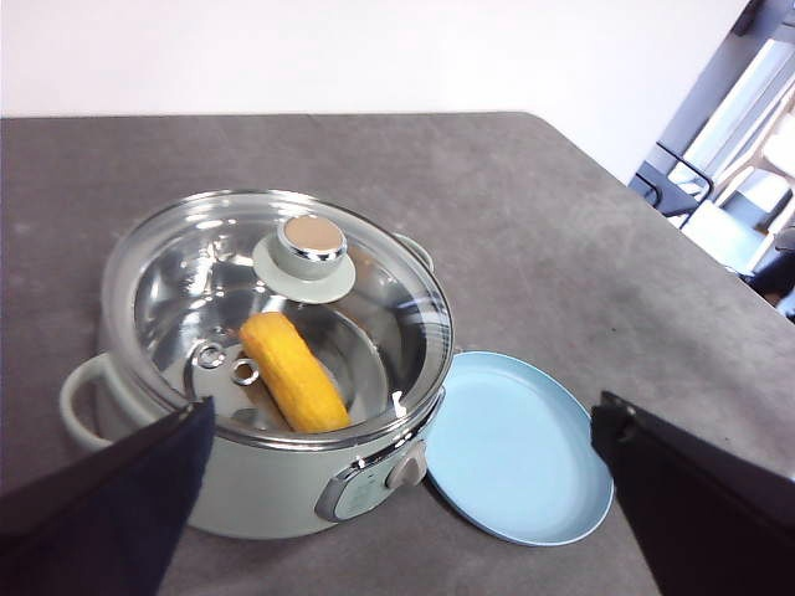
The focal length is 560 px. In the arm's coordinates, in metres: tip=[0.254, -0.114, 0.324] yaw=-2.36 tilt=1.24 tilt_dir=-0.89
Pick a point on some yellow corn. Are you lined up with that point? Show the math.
Yellow corn: at (293, 371)
Where the gripper would land if lowered vertically: below the picture
Gap right in the picture ≈ -0.023 m
Gap up in the picture ≈ 0.199 m
Picture right, in the arm's axes = (cos(yaw), sin(yaw)) = (cos(-2.36), sin(-2.36)) = (-0.710, -0.704)
Picture up, in the arm's axes = (-sin(yaw), cos(yaw)) = (0.704, -0.710)
Move = gap right · picture right + gap up · picture up = -0.023 · (-0.710, -0.704) + 0.199 · (0.704, -0.710) = (0.156, -0.125) m
New position = tip + move = (0.254, -0.114) + (0.156, -0.125) = (0.410, -0.239) m
Distance to move = √(0.156² + (-0.125)²) = 0.200 m
Lined up (within 0.02 m)? 0.200 ≥ 0.02, so no
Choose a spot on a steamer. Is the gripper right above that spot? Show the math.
Steamer: at (260, 374)
Where the gripper would land if lowered vertically: below the picture
Gap right in the picture ≈ -0.046 m
Gap up in the picture ≈ 0.212 m
Picture right, in the arm's axes = (cos(yaw), sin(yaw)) = (cos(-2.36), sin(-2.36)) = (-0.710, -0.704)
Picture up, in the arm's axes = (-sin(yaw), cos(yaw)) = (0.704, -0.710)
Move = gap right · picture right + gap up · picture up = -0.046 · (-0.710, -0.704) + 0.212 · (0.704, -0.710) = (0.182, -0.118) m
New position = tip + move = (0.254, -0.114) + (0.182, -0.118) = (0.436, -0.232) m
Distance to move = √(0.182² + (-0.118)²) = 0.217 m
Lined up (within 0.02 m)? 0.217 ≥ 0.02, so no
